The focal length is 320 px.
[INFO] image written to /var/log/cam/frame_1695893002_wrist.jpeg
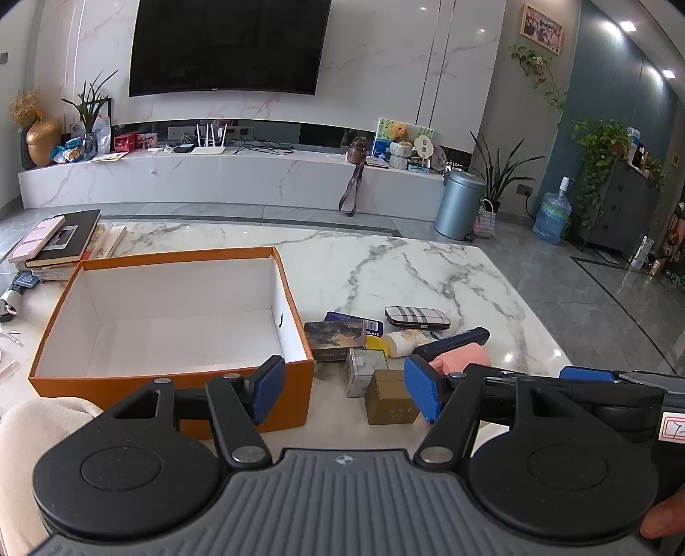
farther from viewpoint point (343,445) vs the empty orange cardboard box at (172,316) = the empty orange cardboard box at (172,316)
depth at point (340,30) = 145.8 centimeters
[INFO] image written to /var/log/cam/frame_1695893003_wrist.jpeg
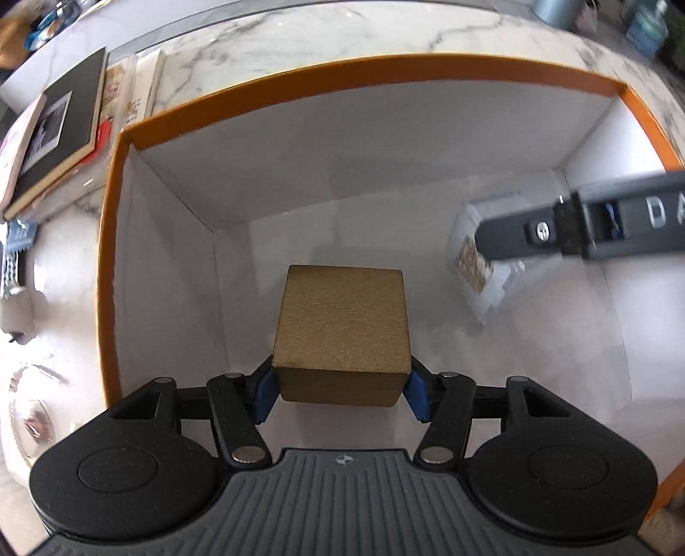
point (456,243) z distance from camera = 16.2 centimeters
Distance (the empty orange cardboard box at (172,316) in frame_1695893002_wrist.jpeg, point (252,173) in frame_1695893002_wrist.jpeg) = 146.5 centimeters
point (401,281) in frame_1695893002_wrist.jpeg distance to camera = 62.6 centimeters
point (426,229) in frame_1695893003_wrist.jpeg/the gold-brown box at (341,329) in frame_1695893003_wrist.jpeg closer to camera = the gold-brown box at (341,329) in frame_1695893003_wrist.jpeg
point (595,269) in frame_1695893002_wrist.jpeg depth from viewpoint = 202.6 centimeters
